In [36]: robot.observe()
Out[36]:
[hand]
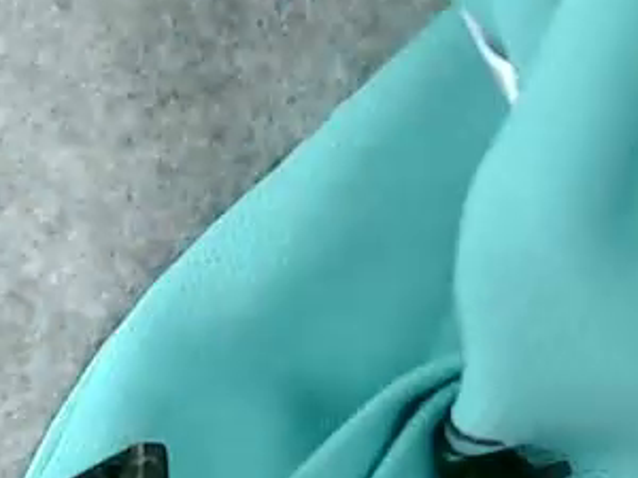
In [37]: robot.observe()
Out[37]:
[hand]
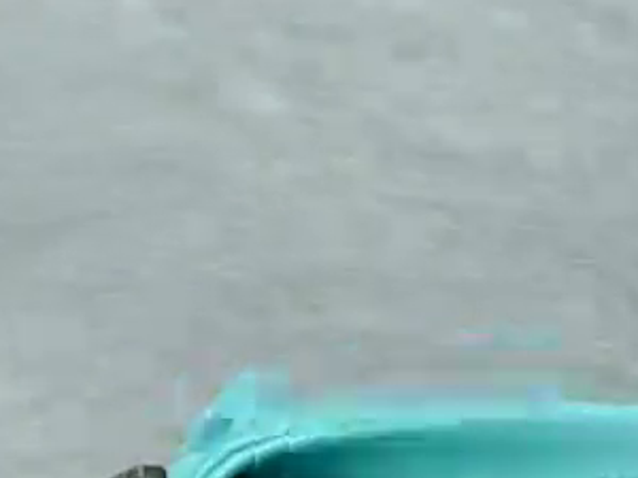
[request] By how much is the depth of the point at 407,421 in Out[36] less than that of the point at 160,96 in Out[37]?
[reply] 242 mm
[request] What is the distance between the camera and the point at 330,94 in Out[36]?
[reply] 134 mm
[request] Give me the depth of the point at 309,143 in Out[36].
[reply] 131 mm
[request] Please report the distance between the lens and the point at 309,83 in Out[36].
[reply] 134 mm
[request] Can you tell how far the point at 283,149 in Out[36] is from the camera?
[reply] 136 mm
